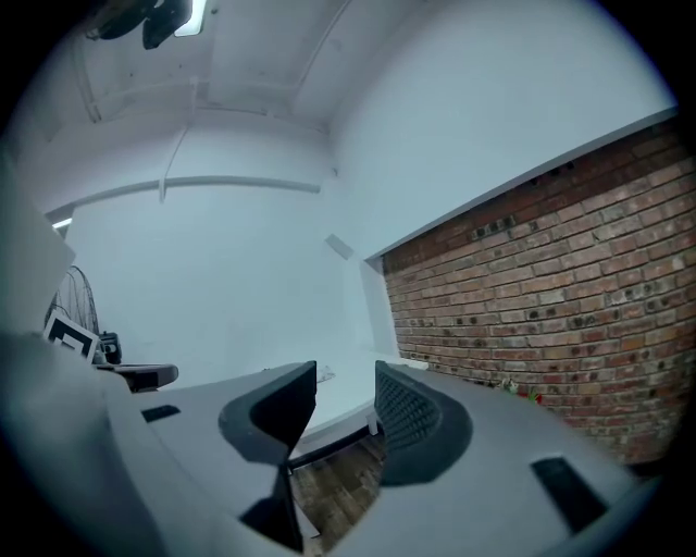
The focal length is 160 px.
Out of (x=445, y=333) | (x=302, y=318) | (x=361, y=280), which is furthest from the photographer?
(x=361, y=280)

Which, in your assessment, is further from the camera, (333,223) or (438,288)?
(333,223)

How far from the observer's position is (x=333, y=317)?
45.07 inches

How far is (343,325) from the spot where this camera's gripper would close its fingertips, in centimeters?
109.5

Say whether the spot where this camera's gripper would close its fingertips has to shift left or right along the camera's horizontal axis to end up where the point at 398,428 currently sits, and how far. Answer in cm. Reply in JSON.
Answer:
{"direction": "right", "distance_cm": 3.5}

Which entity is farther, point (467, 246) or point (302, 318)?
point (302, 318)

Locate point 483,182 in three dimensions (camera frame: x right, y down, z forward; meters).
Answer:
(0.527, -0.389, 0.482)

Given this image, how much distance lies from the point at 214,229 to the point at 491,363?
1.728m

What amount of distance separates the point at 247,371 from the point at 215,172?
133.2 centimetres

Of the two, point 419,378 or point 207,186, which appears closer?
point 419,378

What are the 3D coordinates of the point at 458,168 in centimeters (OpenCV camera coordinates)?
(47.2, -48.9, 55.1)

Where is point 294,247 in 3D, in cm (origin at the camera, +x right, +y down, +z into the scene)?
(-38.5, -23.6, 110.9)

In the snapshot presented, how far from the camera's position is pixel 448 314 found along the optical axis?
813mm

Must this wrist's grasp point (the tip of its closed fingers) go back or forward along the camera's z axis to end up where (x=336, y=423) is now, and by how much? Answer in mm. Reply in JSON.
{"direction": "forward", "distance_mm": 363}

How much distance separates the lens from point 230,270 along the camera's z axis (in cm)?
86.6

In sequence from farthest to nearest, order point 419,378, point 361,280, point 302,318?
point 361,280, point 302,318, point 419,378

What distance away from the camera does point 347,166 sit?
122.5 cm

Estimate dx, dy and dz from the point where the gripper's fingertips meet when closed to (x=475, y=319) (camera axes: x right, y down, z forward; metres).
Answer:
(0.631, 0.135, 0.578)

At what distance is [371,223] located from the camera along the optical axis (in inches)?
41.81

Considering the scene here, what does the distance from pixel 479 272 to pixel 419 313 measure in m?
0.440

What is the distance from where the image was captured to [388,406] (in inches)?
3.35

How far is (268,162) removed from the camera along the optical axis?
105.6cm

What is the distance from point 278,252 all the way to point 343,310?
23.90 inches

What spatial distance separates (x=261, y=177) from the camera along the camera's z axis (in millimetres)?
1011

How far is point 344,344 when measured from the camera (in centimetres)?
113.6

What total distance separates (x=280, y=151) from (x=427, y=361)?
1.952 meters

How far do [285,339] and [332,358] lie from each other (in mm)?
345
